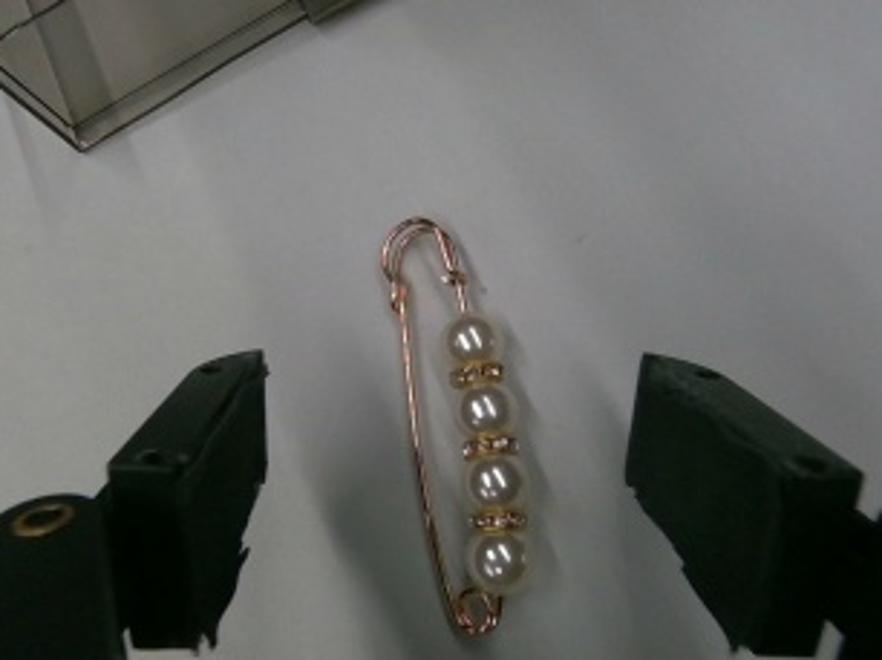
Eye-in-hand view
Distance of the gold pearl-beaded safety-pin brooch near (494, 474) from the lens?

Estimated at 110 mm.

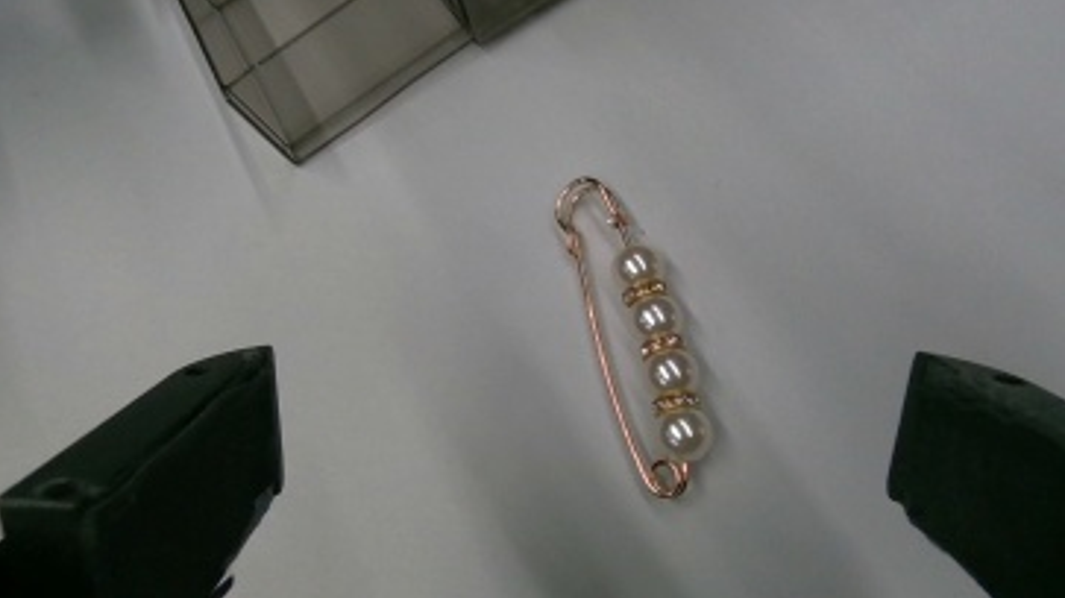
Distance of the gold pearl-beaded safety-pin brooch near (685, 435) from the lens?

Estimated at 129 mm.

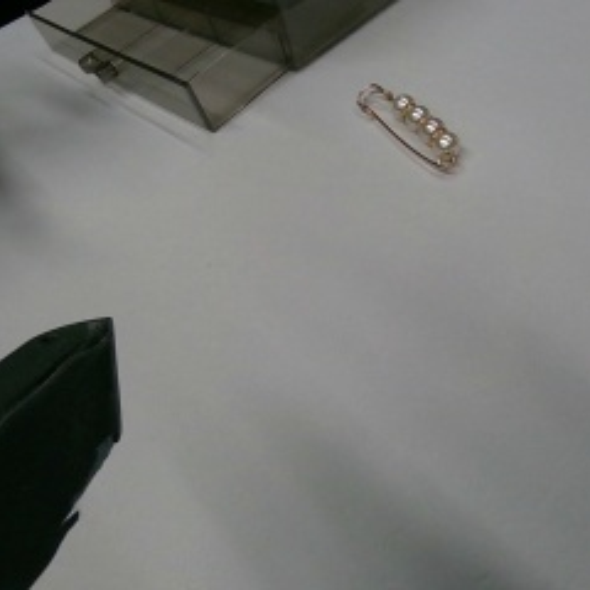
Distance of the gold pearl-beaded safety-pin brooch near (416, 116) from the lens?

Estimated at 245 mm.

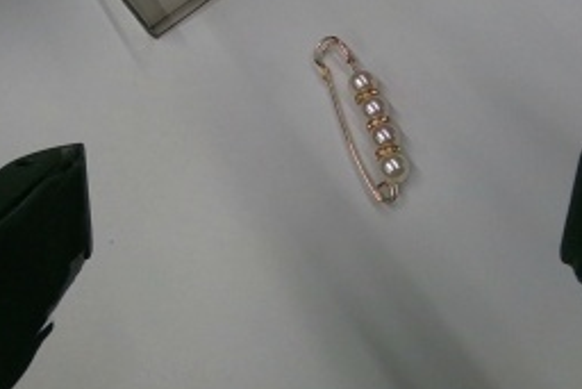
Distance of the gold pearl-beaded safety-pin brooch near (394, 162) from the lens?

Estimated at 181 mm.

